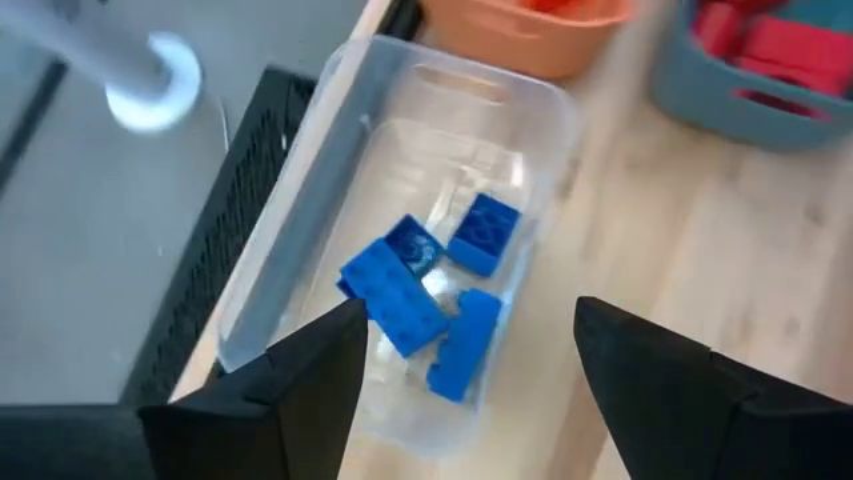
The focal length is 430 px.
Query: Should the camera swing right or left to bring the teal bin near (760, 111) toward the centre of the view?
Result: right
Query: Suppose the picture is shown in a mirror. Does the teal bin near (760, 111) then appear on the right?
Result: no
